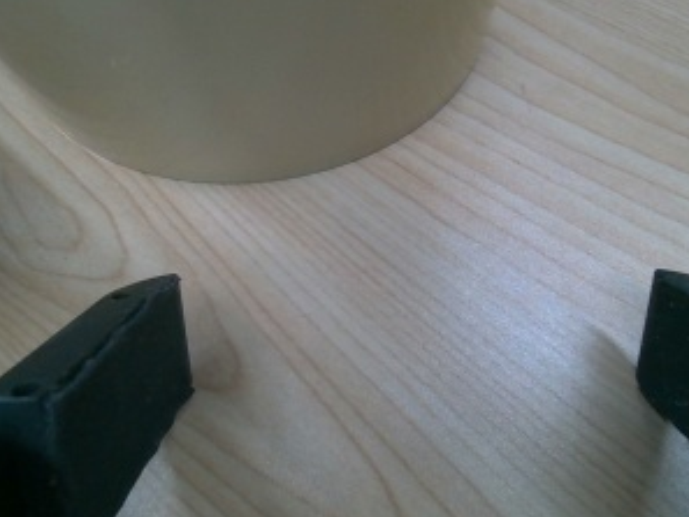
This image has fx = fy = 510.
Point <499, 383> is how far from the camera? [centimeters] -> 9.6 centimeters
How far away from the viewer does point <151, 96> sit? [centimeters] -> 9.6 centimeters
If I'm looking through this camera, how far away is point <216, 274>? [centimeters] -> 11.0 centimeters
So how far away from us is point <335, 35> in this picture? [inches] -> 3.5 inches
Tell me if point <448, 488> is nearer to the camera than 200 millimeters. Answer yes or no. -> yes
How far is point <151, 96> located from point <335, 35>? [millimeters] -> 36 millimeters
